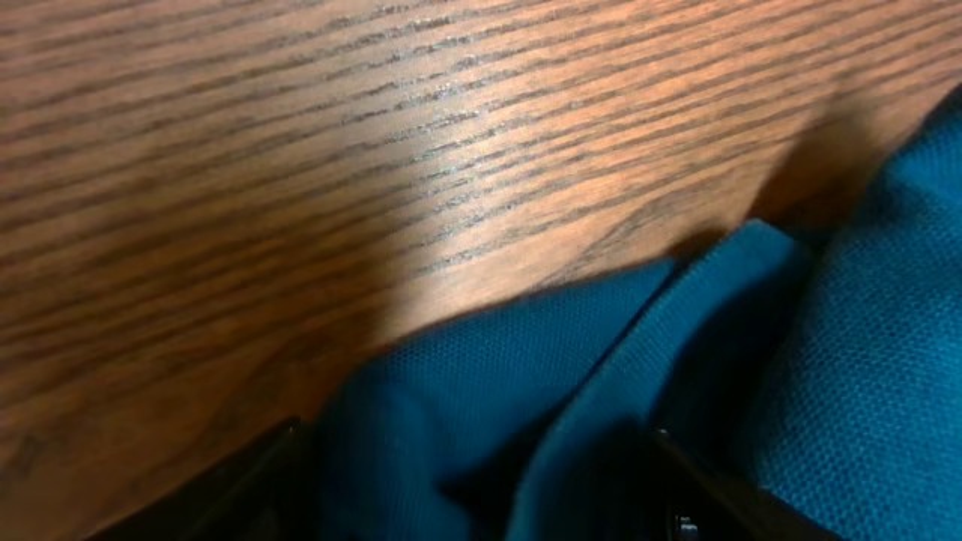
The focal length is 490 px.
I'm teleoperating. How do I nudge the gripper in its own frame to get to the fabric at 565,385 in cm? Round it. right by 2, up by 0, forward by 1
